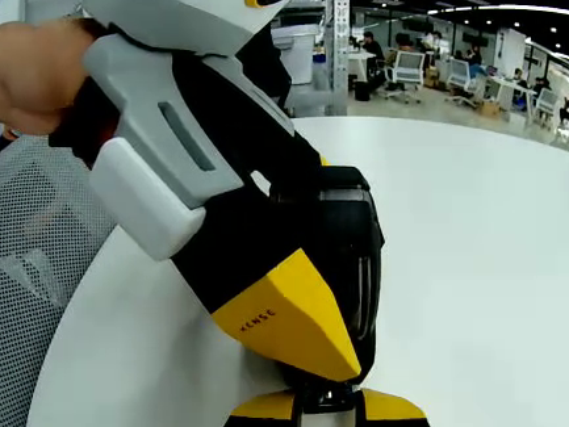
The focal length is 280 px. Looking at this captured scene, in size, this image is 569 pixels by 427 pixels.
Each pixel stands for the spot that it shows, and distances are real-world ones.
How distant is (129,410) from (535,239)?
34.1 centimetres

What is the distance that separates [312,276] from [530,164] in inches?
18.29

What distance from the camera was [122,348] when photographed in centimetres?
14.2

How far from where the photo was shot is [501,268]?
0.159 meters

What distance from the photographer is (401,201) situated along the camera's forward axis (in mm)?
238

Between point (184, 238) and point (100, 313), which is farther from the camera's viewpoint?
point (100, 313)

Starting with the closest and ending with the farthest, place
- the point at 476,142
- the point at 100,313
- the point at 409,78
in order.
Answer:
the point at 100,313
the point at 476,142
the point at 409,78

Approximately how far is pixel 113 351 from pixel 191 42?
0.175m

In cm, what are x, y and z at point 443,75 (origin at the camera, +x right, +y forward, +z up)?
(249.4, 369.9, 243.9)

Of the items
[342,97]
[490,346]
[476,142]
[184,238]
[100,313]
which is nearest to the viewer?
[184,238]

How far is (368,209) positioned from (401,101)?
4.028 metres

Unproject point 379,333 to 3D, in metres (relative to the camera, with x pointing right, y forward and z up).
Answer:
(0.051, 0.136, -0.065)

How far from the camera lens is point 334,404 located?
0.100 m

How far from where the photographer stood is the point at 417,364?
116mm

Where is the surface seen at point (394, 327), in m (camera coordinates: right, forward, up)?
(0.061, 0.137, -0.064)

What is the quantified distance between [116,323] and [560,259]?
36.9 cm

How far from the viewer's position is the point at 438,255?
0.178 meters

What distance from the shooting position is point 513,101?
3163mm

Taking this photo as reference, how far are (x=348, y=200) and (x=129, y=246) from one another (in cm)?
21.7

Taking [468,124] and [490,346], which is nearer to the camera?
[490,346]

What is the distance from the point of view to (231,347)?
0.141 metres

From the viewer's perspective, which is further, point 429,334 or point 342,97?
point 342,97

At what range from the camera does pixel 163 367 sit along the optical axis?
131 millimetres
